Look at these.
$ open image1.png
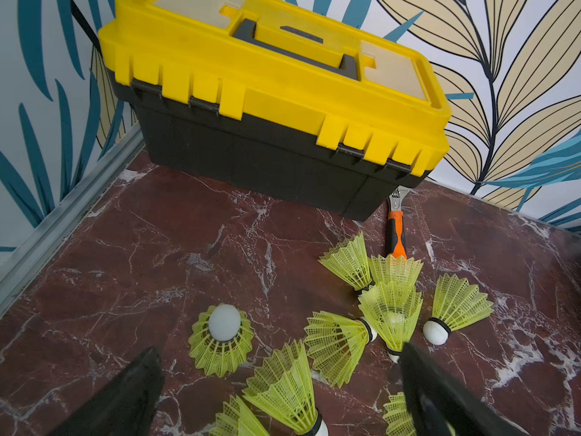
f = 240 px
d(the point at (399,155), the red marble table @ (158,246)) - 0.28 metres
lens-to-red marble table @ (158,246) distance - 0.28 metres
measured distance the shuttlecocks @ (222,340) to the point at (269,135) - 0.19 metres
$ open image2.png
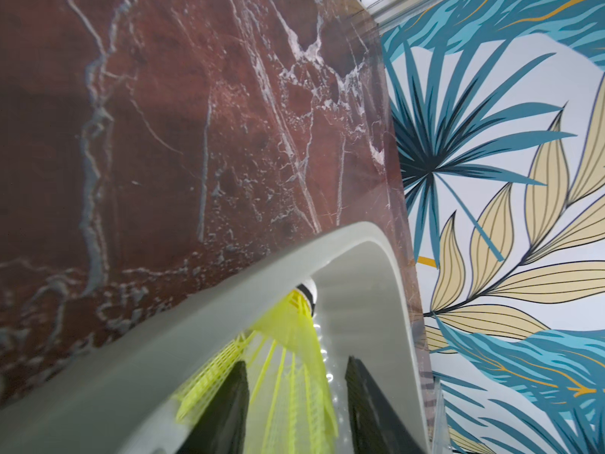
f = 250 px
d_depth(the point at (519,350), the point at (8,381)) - 0.44 metres
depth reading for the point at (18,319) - 0.07 metres
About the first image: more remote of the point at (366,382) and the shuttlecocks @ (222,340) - the point at (366,382)
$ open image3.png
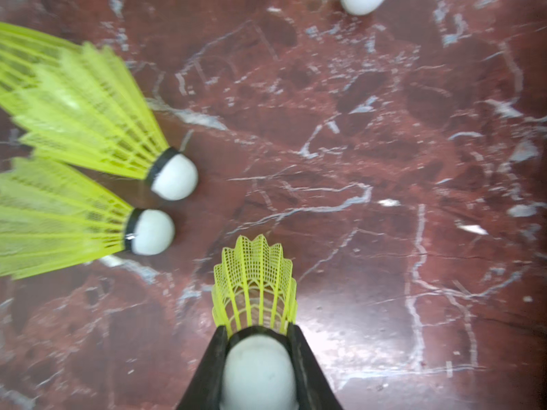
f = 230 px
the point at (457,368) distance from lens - 0.15 metres
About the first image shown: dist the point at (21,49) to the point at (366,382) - 0.48 metres
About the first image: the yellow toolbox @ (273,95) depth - 0.23 metres
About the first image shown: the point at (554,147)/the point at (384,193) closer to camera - the point at (384,193)
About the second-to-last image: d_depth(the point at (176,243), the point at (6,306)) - 0.04 metres
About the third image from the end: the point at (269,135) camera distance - 0.26 metres
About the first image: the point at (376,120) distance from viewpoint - 0.25 metres
